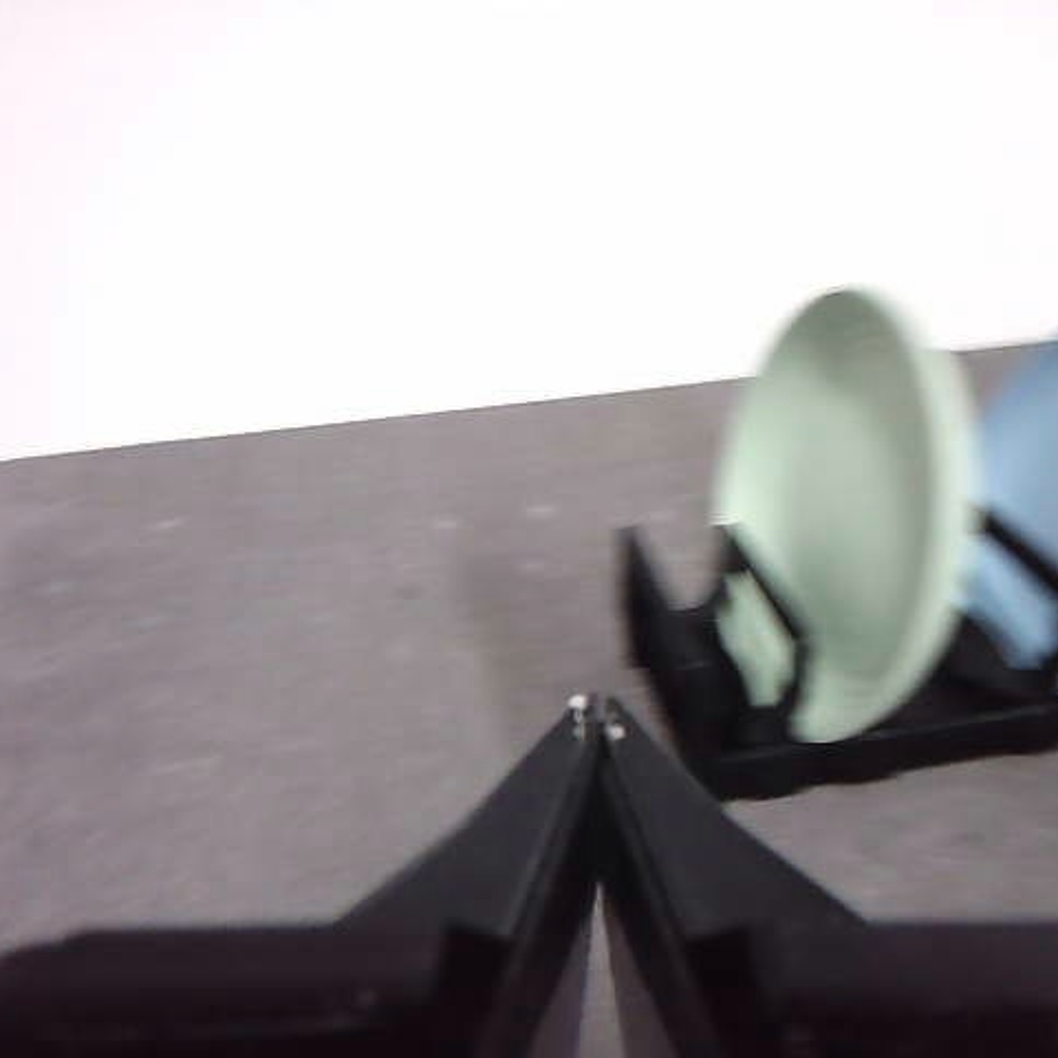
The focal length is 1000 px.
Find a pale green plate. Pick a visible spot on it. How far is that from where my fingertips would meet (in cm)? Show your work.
Where the fingertips would meet: pixel (595, 732), depth ≈ 13.3 cm
Pale green plate: pixel (847, 461), depth ≈ 45.9 cm
Forward = object depth - fingertip depth = 45.9 - 13.3 = 32.6 cm
Right of the fingertips ≈ 11.5 cm
Down from the fingertips ≈ -5.8 cm
Straight-line distance = √(forward² + right² + down²) = √(32.6² + 11.5² + (-5.8)²) = 35.1 cm
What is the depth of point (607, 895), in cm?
11.3
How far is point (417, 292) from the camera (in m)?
0.764
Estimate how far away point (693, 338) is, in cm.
83.0
